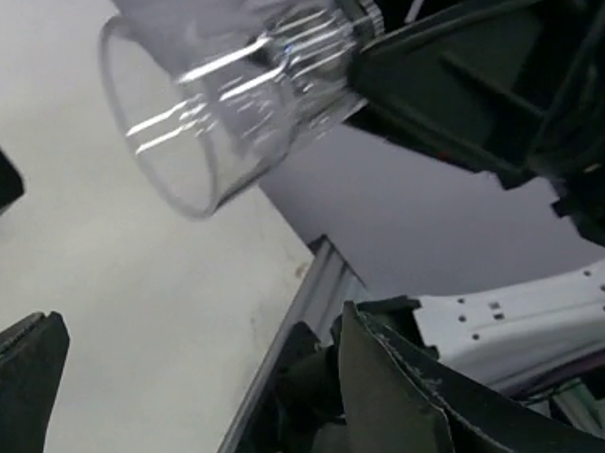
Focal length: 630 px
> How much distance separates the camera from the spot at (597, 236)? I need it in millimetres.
~364 mm
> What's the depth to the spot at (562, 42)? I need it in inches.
~9.0 in
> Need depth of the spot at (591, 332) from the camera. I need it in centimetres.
~54.1 cm
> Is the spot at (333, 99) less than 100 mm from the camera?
no
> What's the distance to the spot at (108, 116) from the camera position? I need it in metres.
~0.628 m
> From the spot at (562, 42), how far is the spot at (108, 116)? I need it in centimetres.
~49.4 cm
